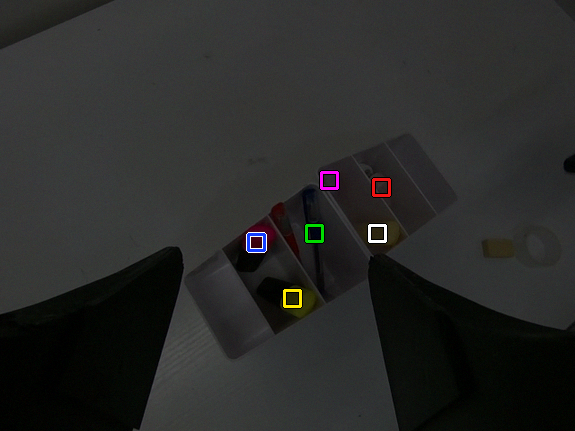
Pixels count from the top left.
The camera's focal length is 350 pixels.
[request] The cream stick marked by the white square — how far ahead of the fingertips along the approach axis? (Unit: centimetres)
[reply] 11.3cm from the fingertips.
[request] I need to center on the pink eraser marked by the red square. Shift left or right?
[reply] The answer is right.
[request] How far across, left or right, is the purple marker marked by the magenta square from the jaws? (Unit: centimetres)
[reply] Best guess: 4.2cm right.
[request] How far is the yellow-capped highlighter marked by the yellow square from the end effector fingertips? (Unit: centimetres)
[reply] 17.8cm in a straight line.
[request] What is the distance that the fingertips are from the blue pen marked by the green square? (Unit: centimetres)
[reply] Looks like 19.3cm.
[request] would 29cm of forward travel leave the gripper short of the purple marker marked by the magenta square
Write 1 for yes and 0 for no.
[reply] 0
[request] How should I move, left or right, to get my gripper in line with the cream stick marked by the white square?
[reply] The cream stick marked by the white square? right.
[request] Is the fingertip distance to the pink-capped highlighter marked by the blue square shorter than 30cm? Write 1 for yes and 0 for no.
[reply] 1
